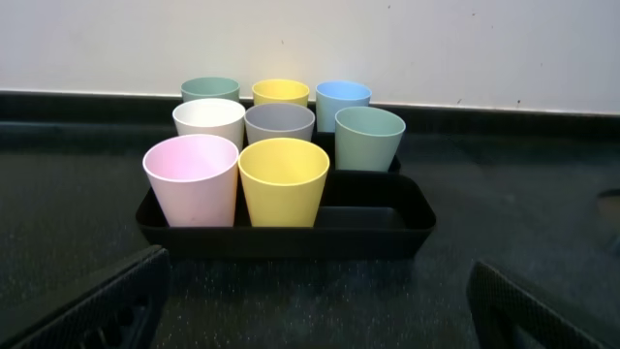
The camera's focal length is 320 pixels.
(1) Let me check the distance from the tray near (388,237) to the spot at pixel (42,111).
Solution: about 530 millimetres
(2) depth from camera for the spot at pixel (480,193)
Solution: about 397 millimetres
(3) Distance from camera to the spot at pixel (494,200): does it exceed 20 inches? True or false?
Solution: false
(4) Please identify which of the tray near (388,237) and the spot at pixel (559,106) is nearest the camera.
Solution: the tray near (388,237)
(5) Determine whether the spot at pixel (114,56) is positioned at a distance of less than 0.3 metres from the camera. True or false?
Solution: false
